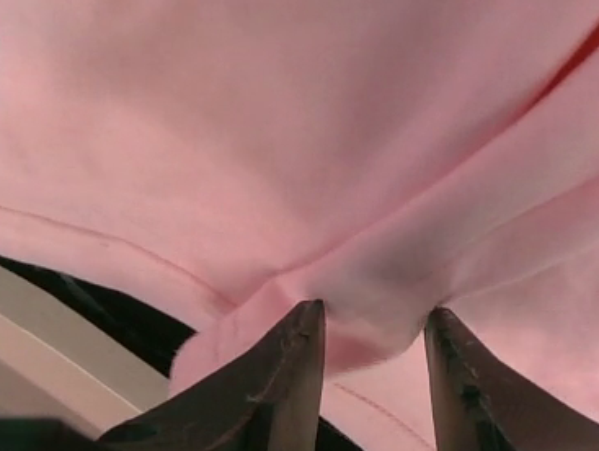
Q: Estimate the camera's range to the spot at (286, 384).
A: 94 millimetres
Q: I'd like to know which is nearer the camera: the spot at (573, 129) or the spot at (7, 133).
A: The spot at (573, 129)
Q: Is the spot at (539, 107) set back farther from the camera than the spot at (180, 110)? (yes/no)
A: No
Q: Let me know the depth of the spot at (372, 291).
A: 148 millimetres
Q: distance the spot at (573, 129) and the spot at (539, 107)
A: 7 millimetres
Q: Give me the depth of the spot at (495, 192).
A: 111 millimetres
